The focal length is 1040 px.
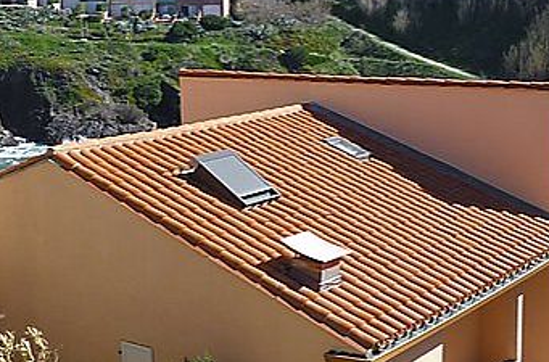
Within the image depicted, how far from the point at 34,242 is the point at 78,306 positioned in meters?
1.07

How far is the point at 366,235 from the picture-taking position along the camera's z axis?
12.9 meters

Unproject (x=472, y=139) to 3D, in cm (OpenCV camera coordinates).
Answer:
(302, -64, 1581)

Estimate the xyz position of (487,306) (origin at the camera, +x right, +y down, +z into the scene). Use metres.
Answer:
(2.90, 1.71, 14.25)

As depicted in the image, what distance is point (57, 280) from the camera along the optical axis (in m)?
13.1

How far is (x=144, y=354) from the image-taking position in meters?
12.3

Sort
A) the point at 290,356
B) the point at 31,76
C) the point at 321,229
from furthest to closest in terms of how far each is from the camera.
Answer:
1. the point at 31,76
2. the point at 321,229
3. the point at 290,356

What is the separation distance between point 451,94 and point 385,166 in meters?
1.64

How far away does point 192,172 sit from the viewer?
13.5 meters

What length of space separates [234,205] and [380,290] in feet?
7.51

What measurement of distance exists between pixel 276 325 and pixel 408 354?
1.57 metres

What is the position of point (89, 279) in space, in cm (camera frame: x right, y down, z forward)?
(-226, 119, 1271)

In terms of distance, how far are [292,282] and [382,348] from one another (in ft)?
4.33

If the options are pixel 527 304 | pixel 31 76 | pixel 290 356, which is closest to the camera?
pixel 290 356

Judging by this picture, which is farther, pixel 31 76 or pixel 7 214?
pixel 31 76

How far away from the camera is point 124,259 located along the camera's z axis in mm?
12264

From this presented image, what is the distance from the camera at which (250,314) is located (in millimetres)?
11138

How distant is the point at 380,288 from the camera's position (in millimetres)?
11570

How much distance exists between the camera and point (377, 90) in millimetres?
16702

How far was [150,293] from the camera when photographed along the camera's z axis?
1206cm

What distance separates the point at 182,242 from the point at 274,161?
3329mm

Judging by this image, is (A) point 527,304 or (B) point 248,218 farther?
(A) point 527,304

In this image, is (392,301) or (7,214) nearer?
(392,301)
